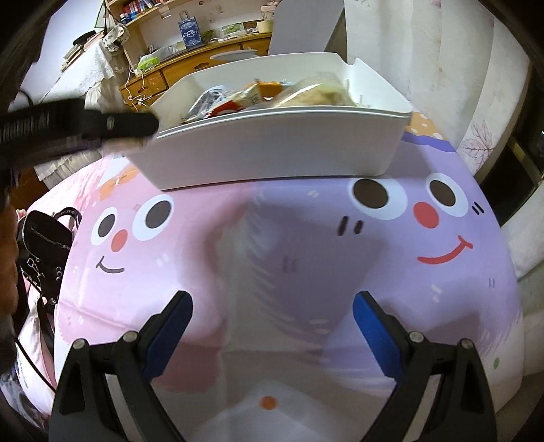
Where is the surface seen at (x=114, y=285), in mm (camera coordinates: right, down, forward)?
(-188, 61, 188)

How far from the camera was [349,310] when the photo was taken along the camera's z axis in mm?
146

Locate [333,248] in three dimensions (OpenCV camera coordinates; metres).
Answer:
(0.052, 0.013, 0.173)

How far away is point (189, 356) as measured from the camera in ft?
0.469

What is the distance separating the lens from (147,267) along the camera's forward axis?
193 millimetres

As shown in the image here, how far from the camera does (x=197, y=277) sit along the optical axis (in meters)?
0.178

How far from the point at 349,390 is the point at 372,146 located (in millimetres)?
206

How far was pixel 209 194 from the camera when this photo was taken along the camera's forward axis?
227mm

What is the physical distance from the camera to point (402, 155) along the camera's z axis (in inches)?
8.58

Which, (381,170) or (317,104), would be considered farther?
(381,170)

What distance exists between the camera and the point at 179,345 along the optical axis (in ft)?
0.486

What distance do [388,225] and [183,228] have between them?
0.682 feet

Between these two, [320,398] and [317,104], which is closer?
[320,398]

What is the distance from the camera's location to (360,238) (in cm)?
17.4

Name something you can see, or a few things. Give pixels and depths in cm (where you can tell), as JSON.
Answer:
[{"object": "cloth", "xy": [272, 271], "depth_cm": 17.1}, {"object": "black bag", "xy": [48, 248]}]

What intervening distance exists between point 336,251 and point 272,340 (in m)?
0.090

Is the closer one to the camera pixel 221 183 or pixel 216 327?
pixel 216 327

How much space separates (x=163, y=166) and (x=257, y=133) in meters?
0.116
